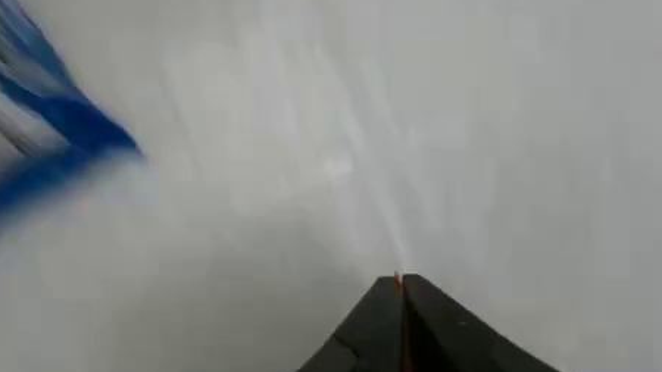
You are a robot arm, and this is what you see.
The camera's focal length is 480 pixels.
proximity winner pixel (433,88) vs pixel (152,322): Pixel (152,322)
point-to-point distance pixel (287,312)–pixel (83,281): 2.3 inches
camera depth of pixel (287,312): 5.6 inches
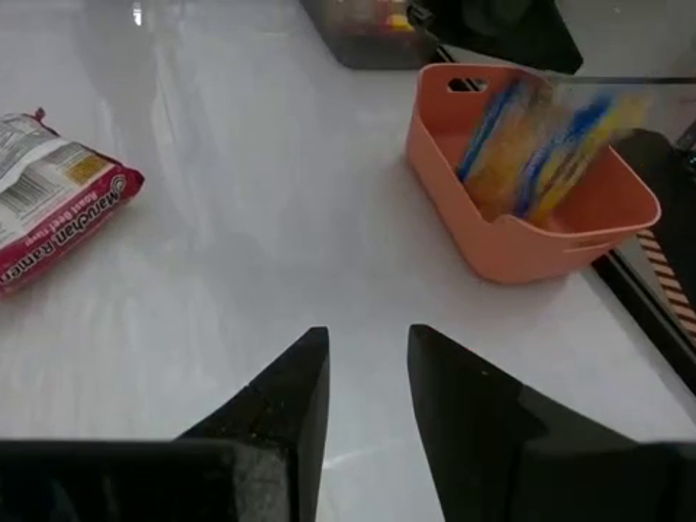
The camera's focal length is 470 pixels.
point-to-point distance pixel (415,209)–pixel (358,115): 5.2 inches
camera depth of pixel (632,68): 112.1 inches
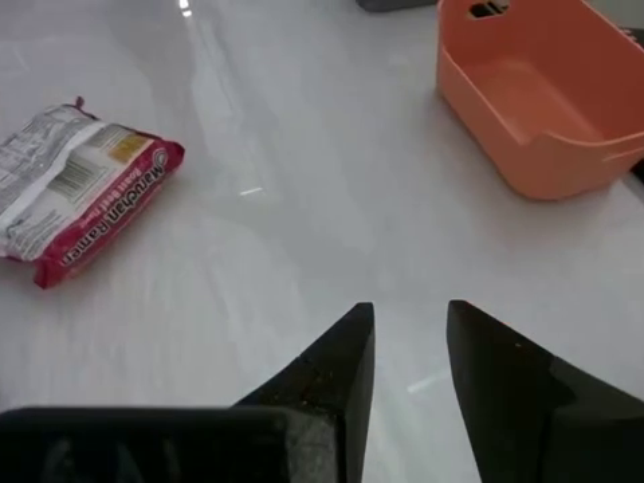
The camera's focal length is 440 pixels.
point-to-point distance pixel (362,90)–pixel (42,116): 10.2 inches
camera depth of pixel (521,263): 12.1 inches
